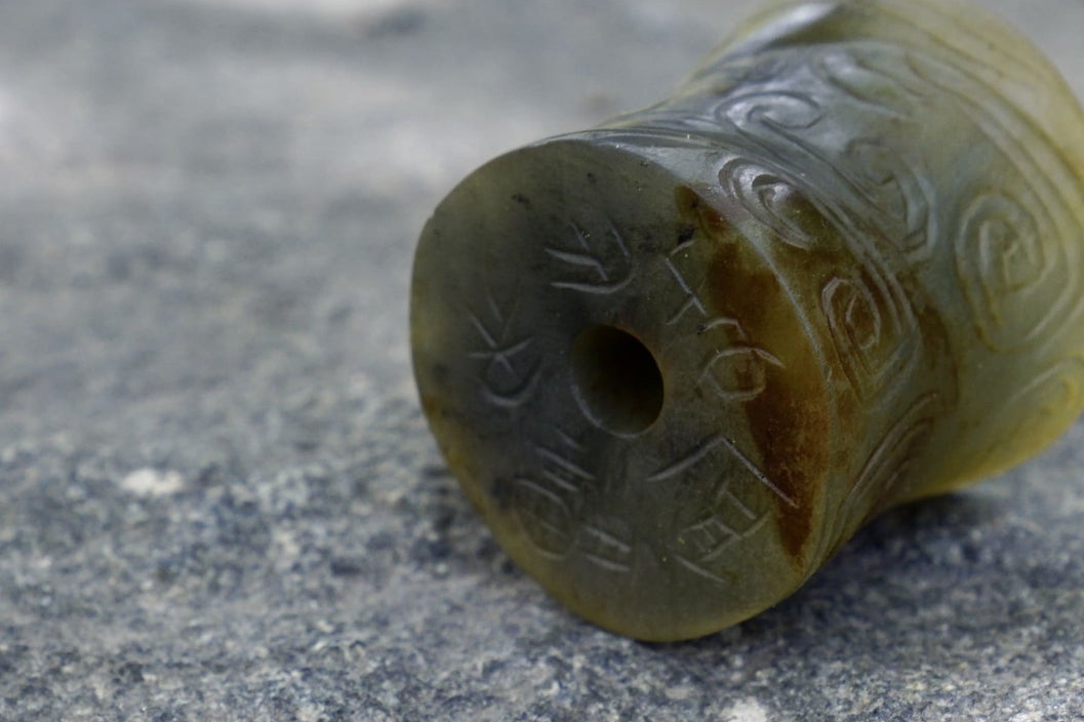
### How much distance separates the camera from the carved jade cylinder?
12.3 centimetres

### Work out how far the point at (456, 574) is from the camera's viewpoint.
13.9 centimetres

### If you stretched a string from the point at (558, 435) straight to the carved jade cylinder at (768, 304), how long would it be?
1.5 centimetres

